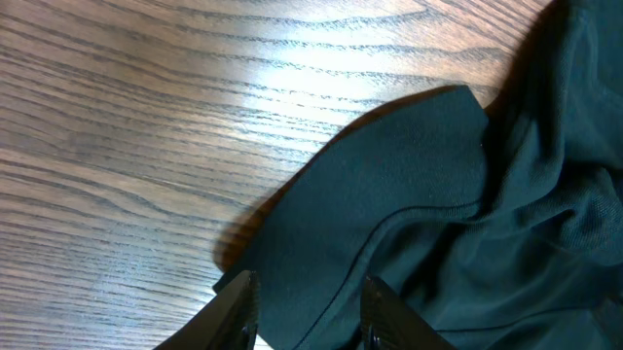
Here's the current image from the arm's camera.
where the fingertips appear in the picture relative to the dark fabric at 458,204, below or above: below
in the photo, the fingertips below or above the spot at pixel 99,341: above
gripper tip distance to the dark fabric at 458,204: 11.6cm
